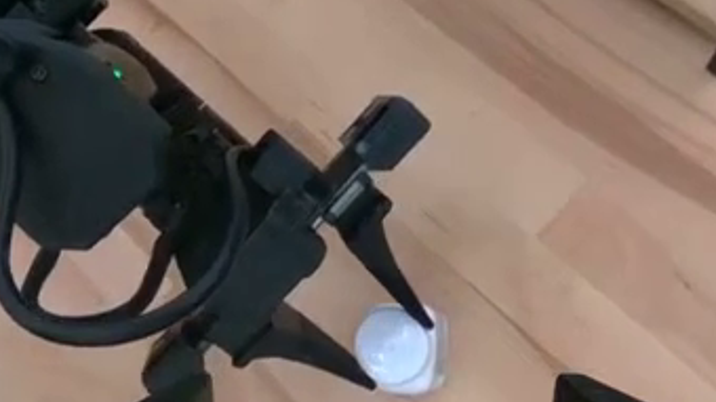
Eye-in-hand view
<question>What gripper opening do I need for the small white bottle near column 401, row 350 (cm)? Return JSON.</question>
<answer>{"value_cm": 4.4}</answer>
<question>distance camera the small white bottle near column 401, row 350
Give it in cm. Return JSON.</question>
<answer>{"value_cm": 35.0}</answer>
